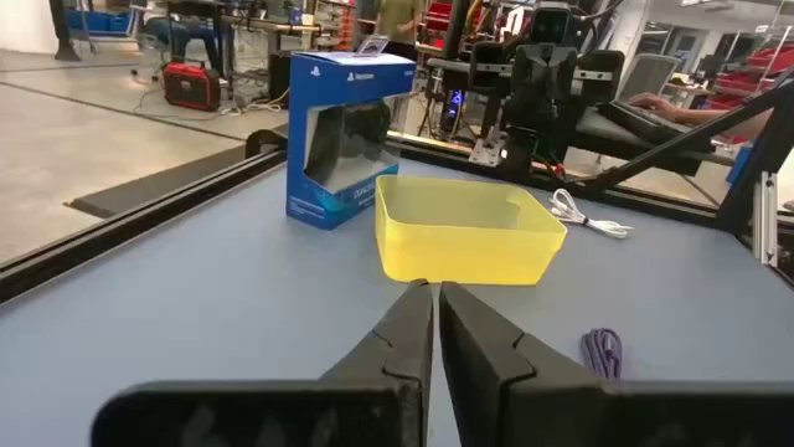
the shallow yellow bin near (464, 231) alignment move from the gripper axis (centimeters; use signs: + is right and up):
[5.4, -9.0]
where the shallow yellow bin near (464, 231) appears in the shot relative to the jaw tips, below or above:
above
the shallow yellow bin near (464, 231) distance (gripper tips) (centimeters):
30.9
